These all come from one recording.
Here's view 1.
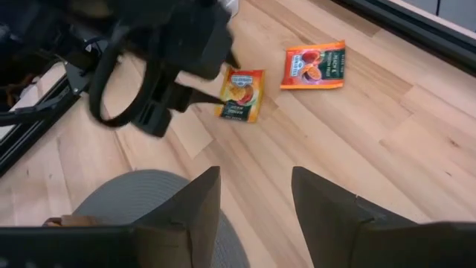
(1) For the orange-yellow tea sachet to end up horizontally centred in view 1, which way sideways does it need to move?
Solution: left
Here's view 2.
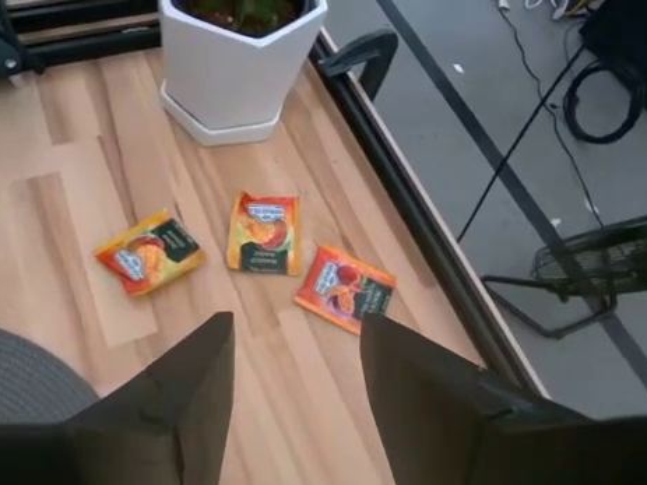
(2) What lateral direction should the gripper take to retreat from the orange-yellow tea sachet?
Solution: right
